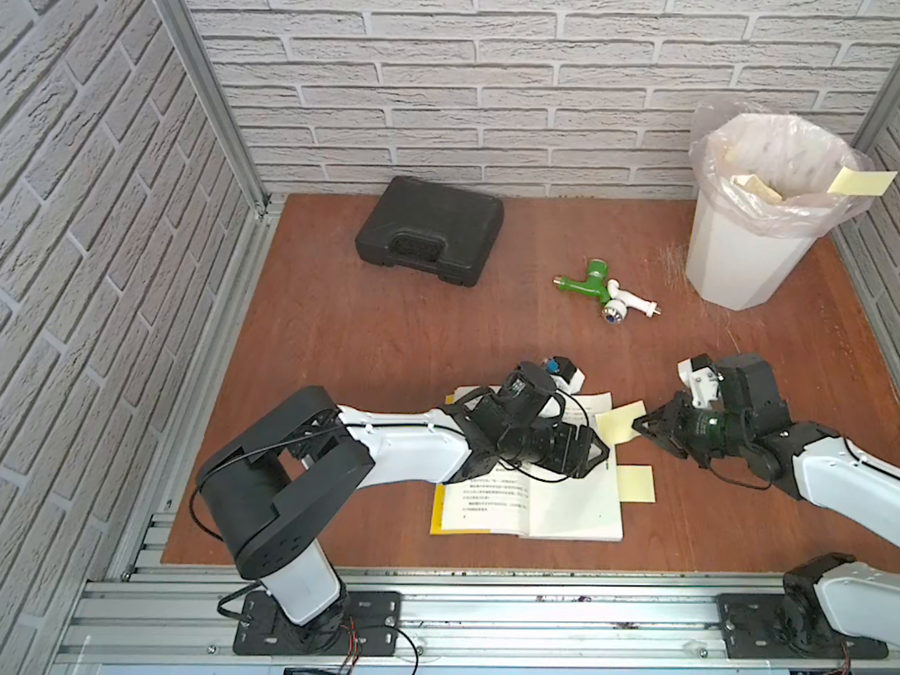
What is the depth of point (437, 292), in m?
1.081
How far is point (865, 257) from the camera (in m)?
1.148
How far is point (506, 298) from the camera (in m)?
1.084
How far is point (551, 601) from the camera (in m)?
0.785
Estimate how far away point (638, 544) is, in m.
0.824
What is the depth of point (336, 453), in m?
0.476
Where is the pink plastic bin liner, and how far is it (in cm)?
(755, 184), 84.3 cm
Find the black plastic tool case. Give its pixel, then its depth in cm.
(450, 232), 108.9 cm
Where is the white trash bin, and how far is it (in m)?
(741, 268), 0.955 m
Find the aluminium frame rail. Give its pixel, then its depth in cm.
(455, 622), 76.8 cm
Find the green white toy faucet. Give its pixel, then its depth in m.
(617, 301), 1.044 m
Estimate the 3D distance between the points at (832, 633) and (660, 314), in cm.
51.3
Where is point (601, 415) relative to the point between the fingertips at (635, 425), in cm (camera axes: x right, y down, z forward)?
-4.5, -0.7, 2.8
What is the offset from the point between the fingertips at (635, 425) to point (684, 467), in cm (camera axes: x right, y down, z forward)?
7.7, 6.6, 1.6
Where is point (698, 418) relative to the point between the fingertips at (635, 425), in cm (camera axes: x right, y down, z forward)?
6.3, -3.6, -9.5
